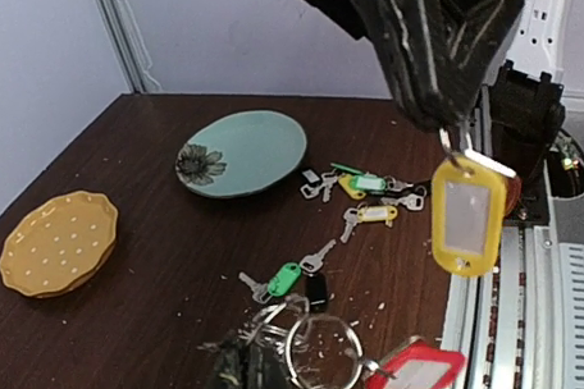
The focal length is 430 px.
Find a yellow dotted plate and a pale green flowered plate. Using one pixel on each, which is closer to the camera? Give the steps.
Yellow dotted plate: pixel (59, 246), depth ≈ 56.2 cm
Pale green flowered plate: pixel (245, 151), depth ≈ 65.0 cm
Compare the depths: 56.2 < 65.0
Answer: yellow dotted plate
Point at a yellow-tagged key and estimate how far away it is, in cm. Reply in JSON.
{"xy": [469, 192], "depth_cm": 10.5}
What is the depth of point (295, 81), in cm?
81.8
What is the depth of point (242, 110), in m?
0.77
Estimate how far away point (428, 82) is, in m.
0.10
